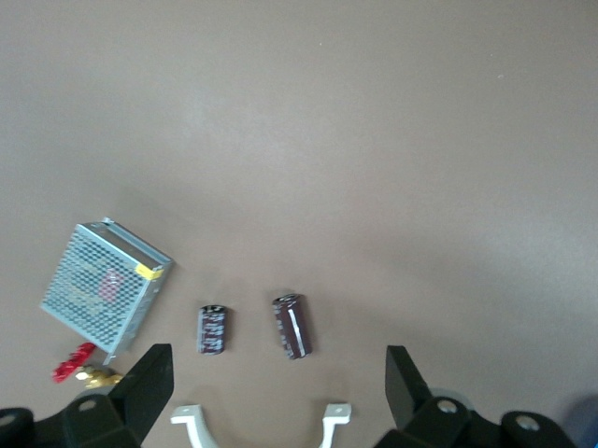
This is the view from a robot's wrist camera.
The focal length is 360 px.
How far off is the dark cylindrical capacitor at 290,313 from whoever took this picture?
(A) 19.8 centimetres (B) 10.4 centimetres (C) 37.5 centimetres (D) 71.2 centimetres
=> (C)
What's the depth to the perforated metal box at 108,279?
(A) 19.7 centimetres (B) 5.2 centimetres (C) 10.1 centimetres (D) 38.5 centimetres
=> (D)
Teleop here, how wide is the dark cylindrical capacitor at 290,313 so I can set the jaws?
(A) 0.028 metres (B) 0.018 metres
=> (A)
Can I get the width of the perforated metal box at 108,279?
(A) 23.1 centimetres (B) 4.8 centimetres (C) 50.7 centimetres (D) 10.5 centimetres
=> (D)
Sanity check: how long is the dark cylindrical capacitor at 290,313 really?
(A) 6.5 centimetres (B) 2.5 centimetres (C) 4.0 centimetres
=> (A)
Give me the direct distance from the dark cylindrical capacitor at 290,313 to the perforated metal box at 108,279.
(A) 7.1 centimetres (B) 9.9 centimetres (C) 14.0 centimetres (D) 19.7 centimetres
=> (D)
